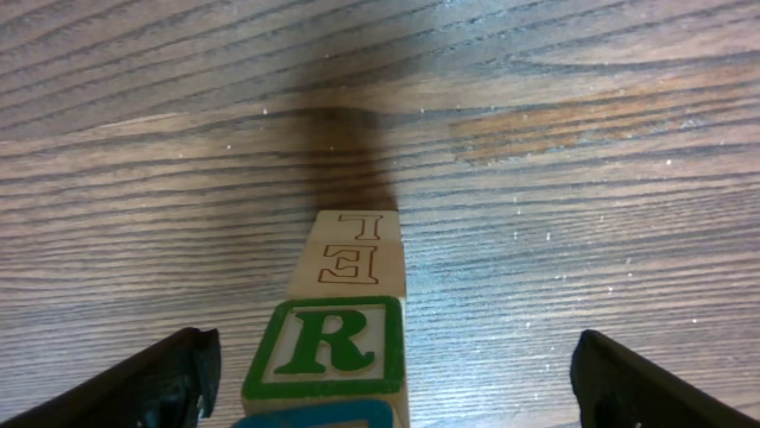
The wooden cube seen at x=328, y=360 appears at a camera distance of 7.5 cm.
